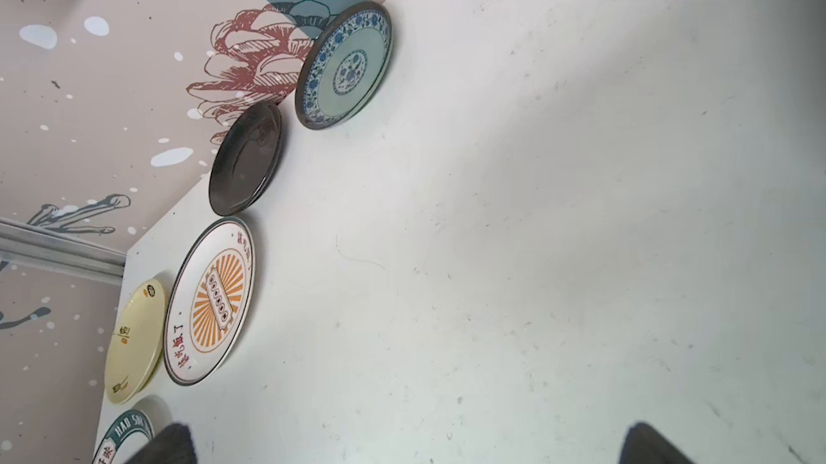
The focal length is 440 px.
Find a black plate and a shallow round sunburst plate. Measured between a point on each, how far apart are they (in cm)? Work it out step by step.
Black plate: pixel (250, 150), depth ≈ 57.3 cm
Shallow round sunburst plate: pixel (211, 293), depth ≈ 51.7 cm
Gap across the image ≈ 16.6 cm
Depth gap = 57.3 - 51.7 = 5.6 cm
Total distance = √(gap across the image² + depth gap²) = √(16.6² + 5.6²) = 17.5 cm
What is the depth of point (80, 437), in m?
0.64
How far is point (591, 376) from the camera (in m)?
0.24
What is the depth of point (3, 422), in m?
0.58
